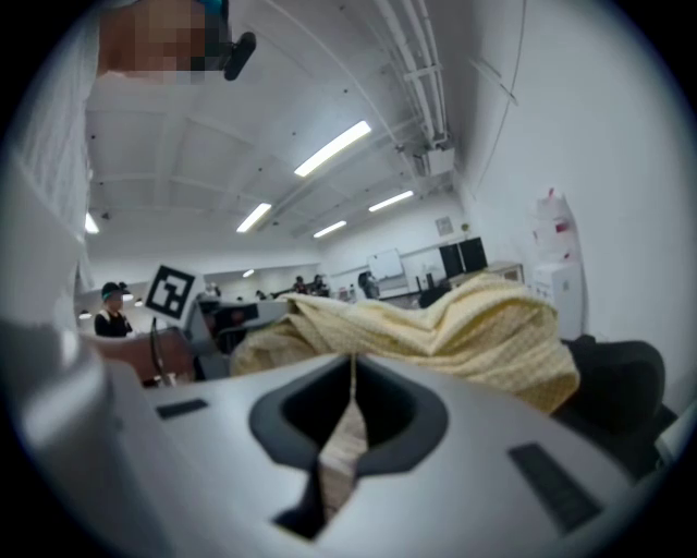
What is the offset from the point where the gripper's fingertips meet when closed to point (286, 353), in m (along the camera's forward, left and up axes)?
(0.078, 0.075, -0.042)

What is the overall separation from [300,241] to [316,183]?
9.190 ft

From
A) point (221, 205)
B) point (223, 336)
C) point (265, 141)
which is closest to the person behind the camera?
point (223, 336)

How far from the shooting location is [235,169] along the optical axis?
2.437m

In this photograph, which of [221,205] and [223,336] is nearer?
[223,336]

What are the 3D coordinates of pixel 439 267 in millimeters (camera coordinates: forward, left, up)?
(4830, -2686, 279)

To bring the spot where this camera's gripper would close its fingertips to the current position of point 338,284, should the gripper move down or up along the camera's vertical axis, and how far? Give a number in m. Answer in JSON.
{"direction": "down", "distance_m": 0.270}

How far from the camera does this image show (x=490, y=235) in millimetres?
2536

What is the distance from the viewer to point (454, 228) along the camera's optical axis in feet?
14.537

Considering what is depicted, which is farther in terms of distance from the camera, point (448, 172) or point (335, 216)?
point (335, 216)

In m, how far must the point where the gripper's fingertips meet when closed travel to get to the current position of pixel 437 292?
1.944

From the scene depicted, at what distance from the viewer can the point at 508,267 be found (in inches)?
66.48

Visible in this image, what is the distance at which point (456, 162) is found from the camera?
288.9 cm

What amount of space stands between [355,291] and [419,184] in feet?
13.236

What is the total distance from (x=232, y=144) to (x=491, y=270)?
4.326 m

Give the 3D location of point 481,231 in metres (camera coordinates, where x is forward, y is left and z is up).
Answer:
(3.009, -2.793, 0.977)

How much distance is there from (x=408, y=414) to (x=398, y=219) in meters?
5.674

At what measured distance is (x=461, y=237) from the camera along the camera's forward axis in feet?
14.402

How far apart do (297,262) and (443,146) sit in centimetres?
518.2

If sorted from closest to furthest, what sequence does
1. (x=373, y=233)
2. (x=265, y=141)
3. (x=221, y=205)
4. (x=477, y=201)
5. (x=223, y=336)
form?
(x=223, y=336)
(x=265, y=141)
(x=477, y=201)
(x=221, y=205)
(x=373, y=233)

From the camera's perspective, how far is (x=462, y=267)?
220.8 centimetres

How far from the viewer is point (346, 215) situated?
16.467 ft

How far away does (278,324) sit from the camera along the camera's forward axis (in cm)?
19.4

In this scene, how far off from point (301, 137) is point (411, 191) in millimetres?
2795

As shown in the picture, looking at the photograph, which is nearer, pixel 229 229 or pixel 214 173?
pixel 214 173

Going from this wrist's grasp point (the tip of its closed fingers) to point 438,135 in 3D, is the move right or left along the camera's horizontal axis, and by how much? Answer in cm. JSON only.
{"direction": "right", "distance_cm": 122.6}

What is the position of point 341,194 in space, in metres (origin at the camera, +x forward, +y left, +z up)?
(4.309, 0.333, 2.275)
